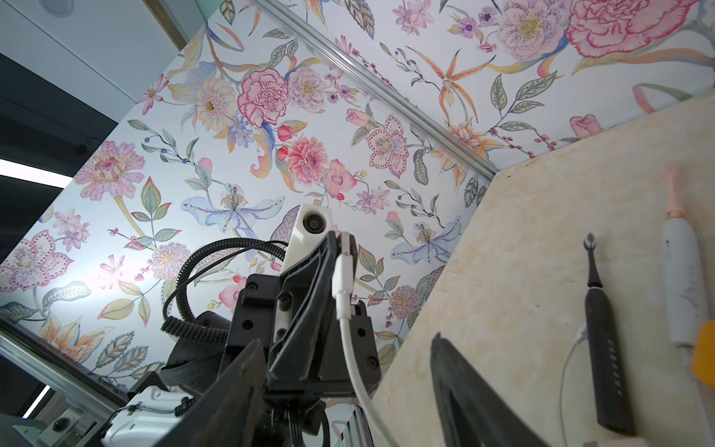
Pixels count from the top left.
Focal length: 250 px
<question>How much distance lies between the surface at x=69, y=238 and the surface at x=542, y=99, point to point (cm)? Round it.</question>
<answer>114 cm</answer>
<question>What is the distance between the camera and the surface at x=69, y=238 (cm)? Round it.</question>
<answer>63 cm</answer>
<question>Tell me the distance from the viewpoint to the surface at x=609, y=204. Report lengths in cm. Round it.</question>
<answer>36 cm</answer>
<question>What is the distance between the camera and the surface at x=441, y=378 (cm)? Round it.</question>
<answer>9 cm</answer>
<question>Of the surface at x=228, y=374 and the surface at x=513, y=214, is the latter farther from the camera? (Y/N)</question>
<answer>Y</answer>
